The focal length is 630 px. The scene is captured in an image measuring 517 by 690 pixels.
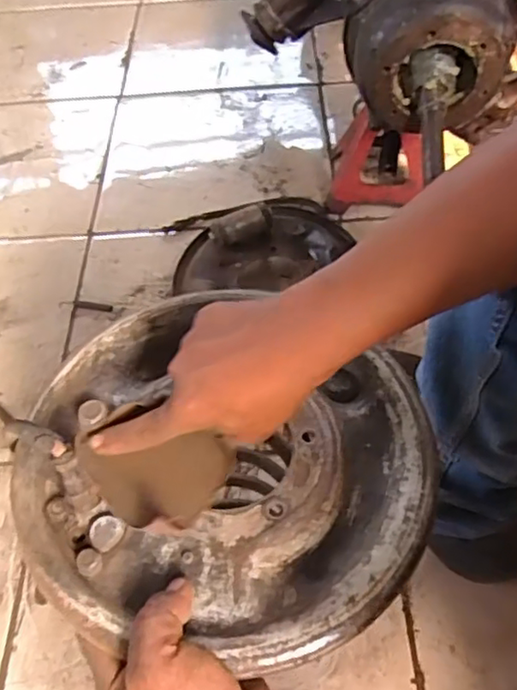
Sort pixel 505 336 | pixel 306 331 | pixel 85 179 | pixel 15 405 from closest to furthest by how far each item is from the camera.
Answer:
pixel 306 331 < pixel 505 336 < pixel 15 405 < pixel 85 179

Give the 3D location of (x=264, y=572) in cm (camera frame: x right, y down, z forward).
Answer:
(0.3, 13.6, 38.2)

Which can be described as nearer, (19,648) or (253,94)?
(19,648)

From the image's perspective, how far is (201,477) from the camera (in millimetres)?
416

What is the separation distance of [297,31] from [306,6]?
0.05 meters

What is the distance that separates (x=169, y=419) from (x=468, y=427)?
0.29 meters

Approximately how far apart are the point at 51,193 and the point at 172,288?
0.32 metres

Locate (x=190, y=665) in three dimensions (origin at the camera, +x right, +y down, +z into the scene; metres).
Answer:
(-0.034, 0.160, 0.320)

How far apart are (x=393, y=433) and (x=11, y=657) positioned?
1.562 feet

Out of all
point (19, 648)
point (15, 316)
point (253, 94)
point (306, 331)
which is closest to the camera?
point (306, 331)

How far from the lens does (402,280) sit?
326 mm

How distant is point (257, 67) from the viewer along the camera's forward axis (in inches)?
51.20

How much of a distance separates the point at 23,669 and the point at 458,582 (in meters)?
0.45

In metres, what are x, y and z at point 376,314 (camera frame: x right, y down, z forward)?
(0.062, -0.016, 0.335)

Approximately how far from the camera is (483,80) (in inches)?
27.16

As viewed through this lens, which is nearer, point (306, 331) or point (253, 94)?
point (306, 331)

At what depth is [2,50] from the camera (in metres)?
1.37

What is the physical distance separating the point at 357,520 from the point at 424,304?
0.16 metres

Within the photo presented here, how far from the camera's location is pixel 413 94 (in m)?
0.72

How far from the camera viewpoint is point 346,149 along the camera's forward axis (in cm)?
103.6

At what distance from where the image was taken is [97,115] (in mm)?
1200

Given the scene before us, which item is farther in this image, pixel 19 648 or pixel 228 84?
pixel 228 84

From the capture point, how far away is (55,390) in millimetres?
445
